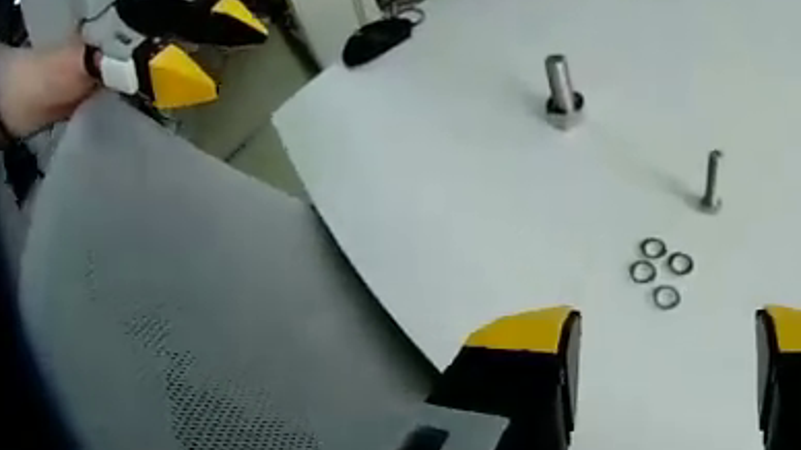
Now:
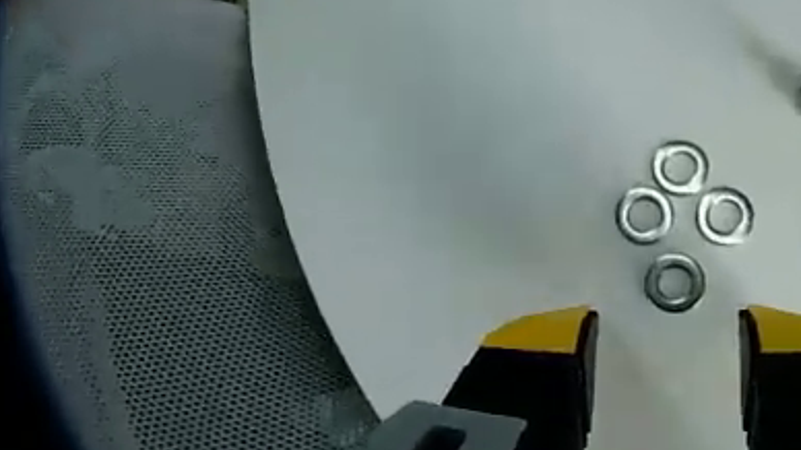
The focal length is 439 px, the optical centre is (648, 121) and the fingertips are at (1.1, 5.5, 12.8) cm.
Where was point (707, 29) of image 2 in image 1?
[647, 186]
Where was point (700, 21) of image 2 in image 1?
[642, 183]
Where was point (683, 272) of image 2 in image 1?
[668, 289]
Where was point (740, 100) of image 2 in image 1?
[669, 215]
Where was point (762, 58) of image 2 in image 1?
[677, 192]
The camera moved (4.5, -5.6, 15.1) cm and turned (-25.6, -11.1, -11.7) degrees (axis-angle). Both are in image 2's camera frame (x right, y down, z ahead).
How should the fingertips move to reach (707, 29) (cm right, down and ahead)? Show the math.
In image 1: (647, 186)
Lens distortion: small
Corrected for the turn = (647, 186) rotated by (25.6, 11.1, 11.7) degrees = (743, -7)
Parallax in x = 743 - 707 = 36 px
Pixels from centre = 743 - 648 = 95 px
Depth = (focal length · move right - pixels from centre · move ahead) / parallax = (439 · 4.5 - 95 · 15.1) / 36 = (1975.5 - 1434.5) / 36 = 541 / 36 = 15.0 cm
Right of the camera = (x - centre x) · depth / focal length = (707 - 648) · 15.0 / 439 = 2.0 cm
Down from the camera = (y - centre y) · depth / focal length = (29 - 121) · 15.0 / 439 = -3.1 cm
Offset = (right, down, depth) - fingertips = (2.0, -3.1, 15.0) - (1.1, 5.5, 12.8) = (0.9, -8.6, 2.2) cm
If I closed now, would that point be between the fingertips? no
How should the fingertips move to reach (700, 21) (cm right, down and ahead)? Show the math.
In image 1: (642, 183)
Lens distortion: small
Corrected for the turn = (642, 183) rotated by (25.6, 11.1, 11.7) degrees = (738, -11)
Parallax in x = 738 - 700 = 38 px
Pixels from centre = 738 - 648 = 90 px
Depth = (focal length · move right - pixels from centre · move ahead) / parallax = (439 · 4.5 - 90 · 15.1) / 38 = (1975.5 - 1359) / 38 = 616.5 / 38 = 16.2 cm
Right of the camera = (x - centre x) · depth / focal length = (700 - 648) · 16.2 / 439 = 1.9 cm
Down from the camera = (y - centre y) · depth / focal length = (21 - 121) · 16.2 / 439 = -3.7 cm
Offset = (right, down, depth) - fingertips = (1.9, -3.7, 16.2) - (1.1, 5.5, 12.8) = (0.8, -9.2, 3.4) cm
If I closed now, would that point be between the fingertips? no
